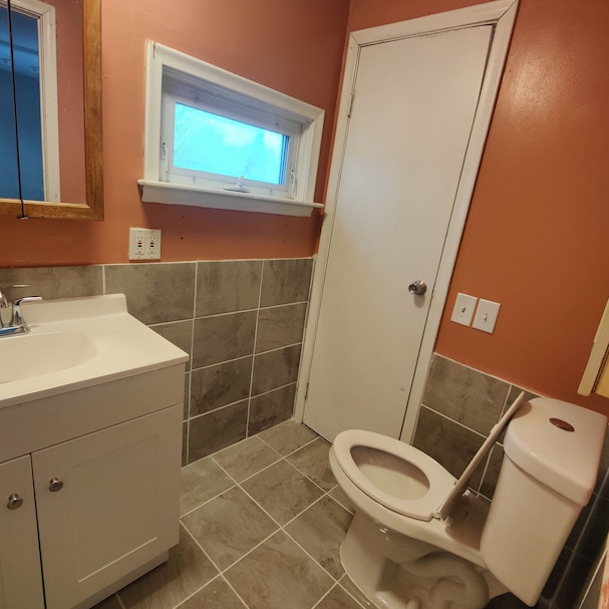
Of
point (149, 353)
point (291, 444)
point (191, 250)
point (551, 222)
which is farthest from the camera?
point (291, 444)

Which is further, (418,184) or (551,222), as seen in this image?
(418,184)

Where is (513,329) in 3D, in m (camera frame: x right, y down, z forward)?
(0.76, 0.09, 1.34)

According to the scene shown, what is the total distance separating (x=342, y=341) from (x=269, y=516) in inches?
33.0

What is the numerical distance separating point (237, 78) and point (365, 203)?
0.73 m

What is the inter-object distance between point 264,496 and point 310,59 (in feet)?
6.29

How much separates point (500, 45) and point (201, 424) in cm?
191

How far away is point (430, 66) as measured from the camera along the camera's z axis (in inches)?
56.7

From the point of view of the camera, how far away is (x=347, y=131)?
1.72m

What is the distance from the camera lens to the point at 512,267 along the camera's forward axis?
1.32 metres

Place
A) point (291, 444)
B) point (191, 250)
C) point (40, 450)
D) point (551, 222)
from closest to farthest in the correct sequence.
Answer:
1. point (40, 450)
2. point (551, 222)
3. point (191, 250)
4. point (291, 444)

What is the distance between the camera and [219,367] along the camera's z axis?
1.71 m

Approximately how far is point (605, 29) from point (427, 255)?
84 cm

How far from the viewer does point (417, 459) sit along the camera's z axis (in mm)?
1373

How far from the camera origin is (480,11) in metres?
1.29

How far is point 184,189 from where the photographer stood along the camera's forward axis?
131cm

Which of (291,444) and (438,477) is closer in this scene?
(438,477)

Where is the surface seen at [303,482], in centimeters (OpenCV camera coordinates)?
(-1, 83, 173)

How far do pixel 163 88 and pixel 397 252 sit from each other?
1.10m

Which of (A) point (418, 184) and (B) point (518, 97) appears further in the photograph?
(A) point (418, 184)

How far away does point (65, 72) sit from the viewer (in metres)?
1.03

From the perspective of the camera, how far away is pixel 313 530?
1484 millimetres

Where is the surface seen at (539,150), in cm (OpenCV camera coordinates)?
(79, -51, 123)
